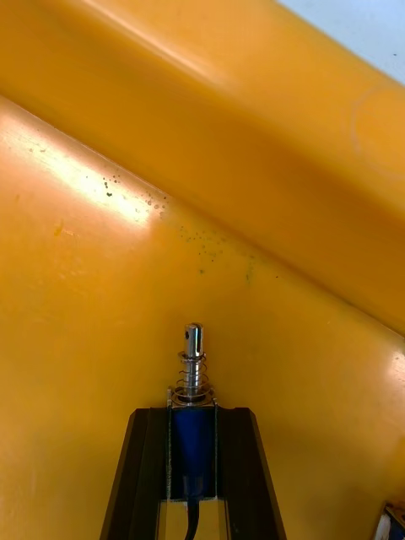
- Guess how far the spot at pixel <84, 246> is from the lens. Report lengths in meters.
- 0.104 meters.
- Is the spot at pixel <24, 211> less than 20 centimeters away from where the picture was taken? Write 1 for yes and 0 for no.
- 1
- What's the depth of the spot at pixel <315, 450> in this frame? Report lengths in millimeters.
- 112 millimeters.
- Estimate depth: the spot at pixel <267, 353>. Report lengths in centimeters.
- 11.0 centimeters.
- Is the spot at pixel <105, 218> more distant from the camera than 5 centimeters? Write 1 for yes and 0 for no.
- 1
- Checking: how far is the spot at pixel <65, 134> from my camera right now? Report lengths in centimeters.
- 10.3 centimeters.
